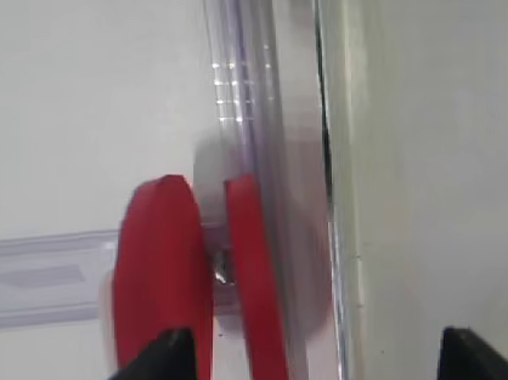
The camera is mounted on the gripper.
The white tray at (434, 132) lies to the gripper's right.
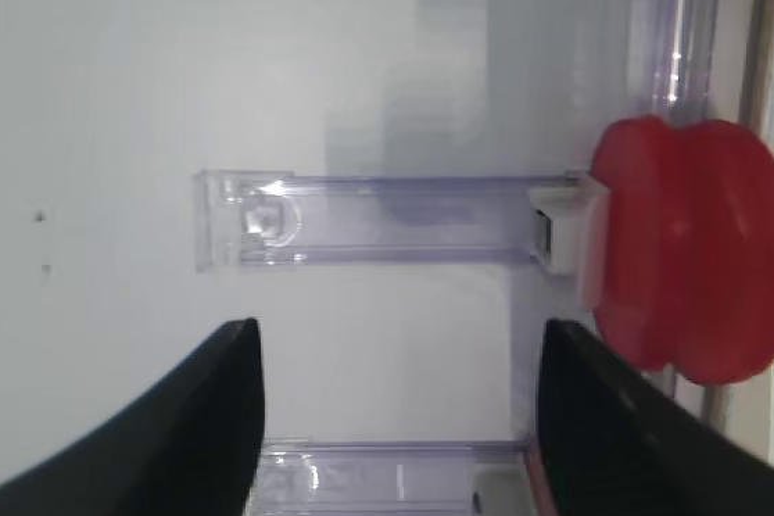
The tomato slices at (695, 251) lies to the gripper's right.
